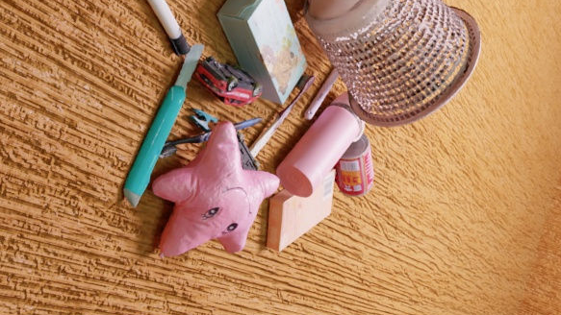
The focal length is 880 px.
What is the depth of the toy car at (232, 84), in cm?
110.9
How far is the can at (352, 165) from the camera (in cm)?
145.5
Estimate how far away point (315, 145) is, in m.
1.33
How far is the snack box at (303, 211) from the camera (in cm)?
137.8
